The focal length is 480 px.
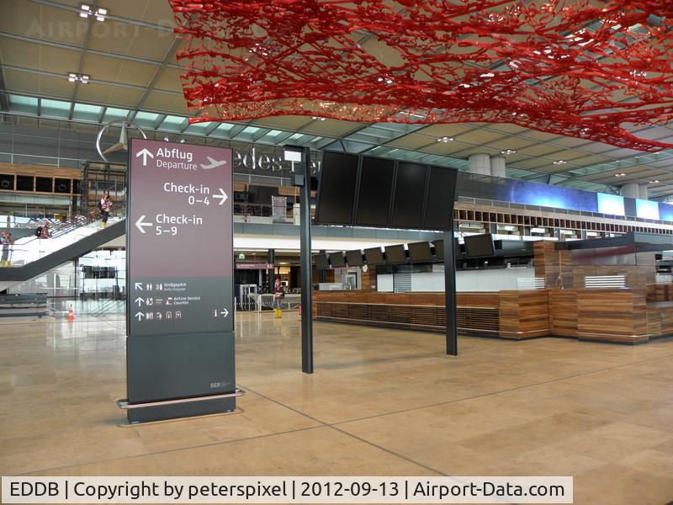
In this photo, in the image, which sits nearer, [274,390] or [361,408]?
[361,408]

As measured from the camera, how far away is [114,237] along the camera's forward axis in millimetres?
16031

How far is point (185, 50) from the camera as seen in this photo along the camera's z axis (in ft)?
17.1

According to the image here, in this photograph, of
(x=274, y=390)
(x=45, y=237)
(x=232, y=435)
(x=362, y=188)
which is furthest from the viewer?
(x=45, y=237)

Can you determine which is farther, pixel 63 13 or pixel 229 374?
pixel 63 13

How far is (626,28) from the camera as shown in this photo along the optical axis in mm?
4078

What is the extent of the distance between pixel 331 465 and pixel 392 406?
1638 mm

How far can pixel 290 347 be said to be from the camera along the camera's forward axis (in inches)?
376

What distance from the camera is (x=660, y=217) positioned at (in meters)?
28.4

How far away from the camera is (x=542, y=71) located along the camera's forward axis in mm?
5141

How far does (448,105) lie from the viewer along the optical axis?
6562 millimetres

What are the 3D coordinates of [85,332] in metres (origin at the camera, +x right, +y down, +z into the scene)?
(-7.02, 2.22, 13.46)

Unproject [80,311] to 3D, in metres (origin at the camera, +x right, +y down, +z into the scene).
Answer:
(-11.30, 2.62, 21.23)

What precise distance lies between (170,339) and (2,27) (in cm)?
1221

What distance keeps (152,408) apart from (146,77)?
1383cm

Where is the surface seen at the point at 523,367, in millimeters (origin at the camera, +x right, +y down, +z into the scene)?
(2547, 1562, 6551)

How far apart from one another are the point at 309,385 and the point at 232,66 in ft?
12.7

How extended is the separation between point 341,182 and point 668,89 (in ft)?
13.8

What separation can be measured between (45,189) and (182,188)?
19.4 m

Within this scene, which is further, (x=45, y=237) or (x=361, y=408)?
(x=45, y=237)

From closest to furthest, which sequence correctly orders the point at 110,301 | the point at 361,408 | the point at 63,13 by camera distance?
the point at 361,408 → the point at 63,13 → the point at 110,301

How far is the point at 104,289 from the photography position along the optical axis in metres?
22.8

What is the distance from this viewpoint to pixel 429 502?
8.26 ft
